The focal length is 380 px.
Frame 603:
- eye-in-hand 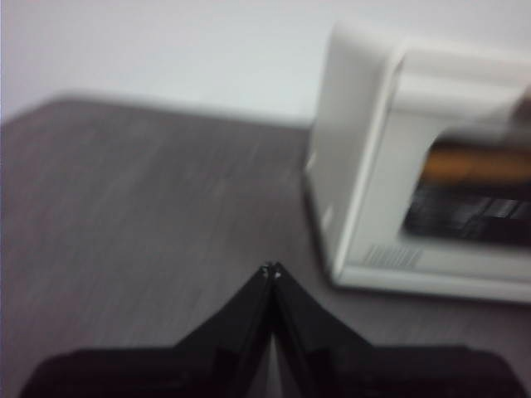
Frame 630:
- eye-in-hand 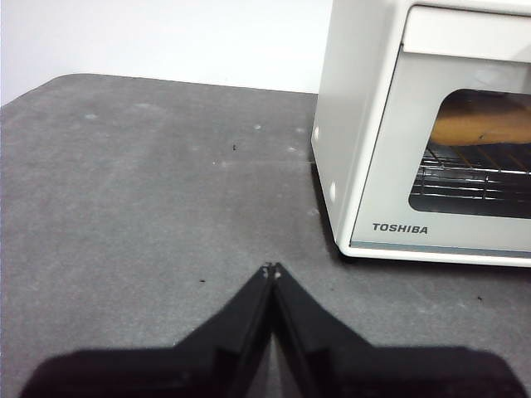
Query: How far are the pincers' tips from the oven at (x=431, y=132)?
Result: roughly 156 millimetres
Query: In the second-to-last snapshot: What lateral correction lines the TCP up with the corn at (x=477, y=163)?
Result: right by 127 millimetres
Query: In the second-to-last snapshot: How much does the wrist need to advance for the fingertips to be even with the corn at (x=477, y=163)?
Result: roughly 124 millimetres
